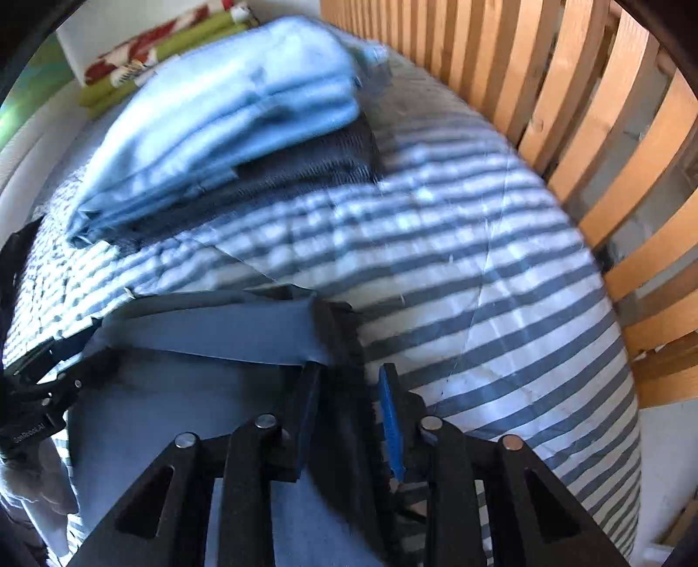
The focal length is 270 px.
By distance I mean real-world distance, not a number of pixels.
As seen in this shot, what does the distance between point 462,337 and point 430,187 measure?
0.114 m

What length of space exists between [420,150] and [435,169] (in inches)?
1.02

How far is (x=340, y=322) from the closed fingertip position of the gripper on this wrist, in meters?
0.032

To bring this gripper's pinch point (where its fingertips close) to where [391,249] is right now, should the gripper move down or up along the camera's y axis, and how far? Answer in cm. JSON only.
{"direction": "up", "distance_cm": 7.1}

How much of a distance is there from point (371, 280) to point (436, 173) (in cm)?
11.0

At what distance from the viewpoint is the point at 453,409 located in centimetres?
13.2

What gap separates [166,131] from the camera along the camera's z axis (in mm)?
123

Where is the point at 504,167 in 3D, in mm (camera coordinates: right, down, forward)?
(138, -121, 188)

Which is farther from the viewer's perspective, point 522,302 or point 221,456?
point 522,302

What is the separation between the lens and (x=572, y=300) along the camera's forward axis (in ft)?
0.474

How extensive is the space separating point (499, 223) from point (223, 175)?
0.655 ft

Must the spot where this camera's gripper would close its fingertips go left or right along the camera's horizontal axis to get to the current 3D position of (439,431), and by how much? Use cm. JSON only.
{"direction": "right", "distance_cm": 2.6}

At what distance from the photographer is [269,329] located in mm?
127

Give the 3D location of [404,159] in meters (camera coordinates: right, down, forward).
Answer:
(0.045, -0.118, 0.196)

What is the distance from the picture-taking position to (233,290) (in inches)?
6.49

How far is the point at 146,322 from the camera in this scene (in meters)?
0.134

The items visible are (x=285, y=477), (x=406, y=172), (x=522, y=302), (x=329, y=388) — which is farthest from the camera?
(x=406, y=172)

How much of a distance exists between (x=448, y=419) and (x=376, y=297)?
0.268ft

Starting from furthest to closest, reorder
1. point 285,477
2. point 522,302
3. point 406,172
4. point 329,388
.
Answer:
point 406,172
point 522,302
point 329,388
point 285,477

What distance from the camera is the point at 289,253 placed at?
0.564 feet

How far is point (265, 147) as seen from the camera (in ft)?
0.448

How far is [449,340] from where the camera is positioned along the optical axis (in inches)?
5.72

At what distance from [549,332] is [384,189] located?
154mm

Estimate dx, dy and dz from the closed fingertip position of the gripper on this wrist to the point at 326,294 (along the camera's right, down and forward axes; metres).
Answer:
(-0.015, -0.042, 0.031)

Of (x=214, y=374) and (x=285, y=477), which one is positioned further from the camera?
(x=214, y=374)

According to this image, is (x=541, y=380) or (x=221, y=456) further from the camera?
(x=541, y=380)

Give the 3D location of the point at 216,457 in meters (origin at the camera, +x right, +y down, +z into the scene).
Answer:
(-0.039, 0.045, 0.062)
